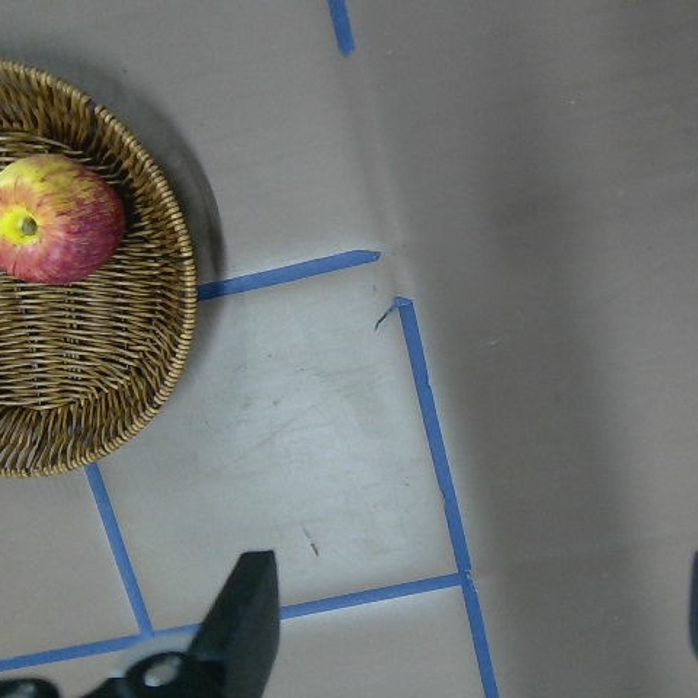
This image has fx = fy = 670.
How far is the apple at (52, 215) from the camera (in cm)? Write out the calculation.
Real span ~ 7.2 cm
Edge pixels: (14, 277), (83, 166)
Span in pixels = sqrt((83 - 14)**2 + (277 - 166)**2) = 131 px
Depth = focal length * real span / span in pixels = 670 * 7.2 / 131 = 36.8 cm
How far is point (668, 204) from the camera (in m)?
0.424
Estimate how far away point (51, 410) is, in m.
0.450
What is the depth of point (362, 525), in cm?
47.2
